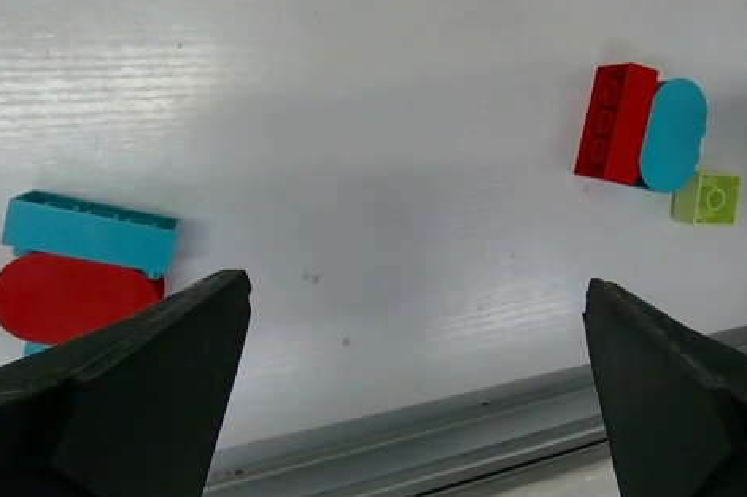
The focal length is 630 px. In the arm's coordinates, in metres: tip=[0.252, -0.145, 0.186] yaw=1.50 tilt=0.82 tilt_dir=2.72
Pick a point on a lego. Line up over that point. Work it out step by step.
Lego: at (48, 223)
Spot straight below the gripper: (305, 210)
Error right in the picture ≈ -0.107 m
Error up in the picture ≈ 0.001 m
Picture right, in the arm's axes = (cos(yaw), sin(yaw)) = (cos(1.50), sin(1.50)) = (0.071, 0.997)
Picture up, in the arm's axes = (-sin(yaw), cos(yaw)) = (-0.997, 0.071)
Move = error right × picture right + error up × picture up = -0.107 × (0.071, 0.997) + 0.001 × (-0.997, 0.071) = (-0.009, -0.107) m
Goal = tip + move = (0.252, -0.145) + (-0.009, -0.107) = (0.243, -0.252) m
Length of the move = √((-0.009)² + (-0.107)²) = 0.107 m
Lined up to begin with (within 0.02 m)? 0.107 ≥ 0.02, so no
